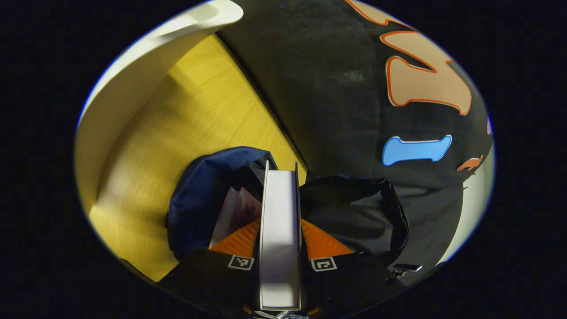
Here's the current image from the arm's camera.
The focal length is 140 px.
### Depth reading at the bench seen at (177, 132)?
178 mm

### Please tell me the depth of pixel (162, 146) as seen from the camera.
159 mm

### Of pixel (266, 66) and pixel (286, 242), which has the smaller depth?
Pixel (286, 242)

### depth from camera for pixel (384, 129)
278 mm

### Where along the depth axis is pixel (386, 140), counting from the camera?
309 mm

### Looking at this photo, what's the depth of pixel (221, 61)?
209 mm

